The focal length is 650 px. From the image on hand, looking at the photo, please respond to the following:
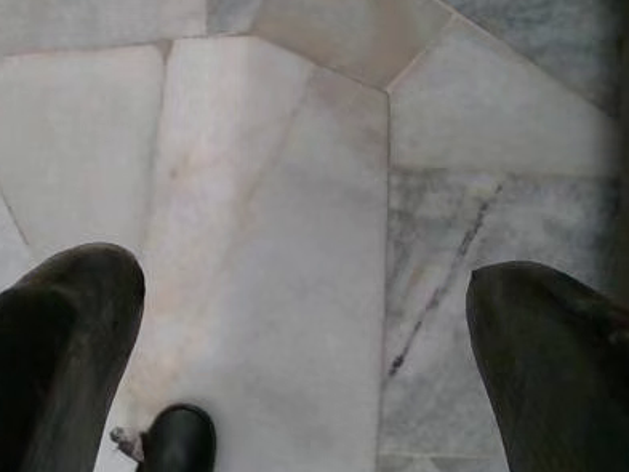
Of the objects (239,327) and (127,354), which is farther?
(239,327)

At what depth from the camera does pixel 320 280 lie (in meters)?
0.663

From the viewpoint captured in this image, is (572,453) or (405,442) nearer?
(572,453)

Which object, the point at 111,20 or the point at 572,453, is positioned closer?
the point at 572,453

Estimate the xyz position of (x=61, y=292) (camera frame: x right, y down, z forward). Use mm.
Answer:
(-30, 7, 75)

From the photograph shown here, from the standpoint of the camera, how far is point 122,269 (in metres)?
0.097

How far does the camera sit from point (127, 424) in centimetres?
62.6

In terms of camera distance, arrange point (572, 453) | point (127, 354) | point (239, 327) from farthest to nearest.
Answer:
point (239, 327) > point (127, 354) > point (572, 453)

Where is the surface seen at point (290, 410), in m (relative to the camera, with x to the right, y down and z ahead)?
(-0.025, 0.176, 0.645)

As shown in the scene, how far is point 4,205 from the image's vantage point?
637 millimetres

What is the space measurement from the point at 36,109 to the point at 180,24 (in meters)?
0.176

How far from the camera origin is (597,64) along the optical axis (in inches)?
28.24

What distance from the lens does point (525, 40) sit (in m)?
0.712

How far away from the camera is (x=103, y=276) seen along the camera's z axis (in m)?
0.090

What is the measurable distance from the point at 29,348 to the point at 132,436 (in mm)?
609

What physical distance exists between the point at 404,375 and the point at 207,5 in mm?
439

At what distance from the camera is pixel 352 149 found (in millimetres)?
681

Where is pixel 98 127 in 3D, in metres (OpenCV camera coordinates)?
(-0.226, -0.113, 0.655)

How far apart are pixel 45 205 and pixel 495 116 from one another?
48.1cm

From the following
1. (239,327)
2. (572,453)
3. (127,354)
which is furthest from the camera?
(239,327)

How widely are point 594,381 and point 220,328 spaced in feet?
1.954

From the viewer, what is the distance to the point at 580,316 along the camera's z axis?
0.258 feet

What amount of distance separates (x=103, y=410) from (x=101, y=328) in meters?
0.016
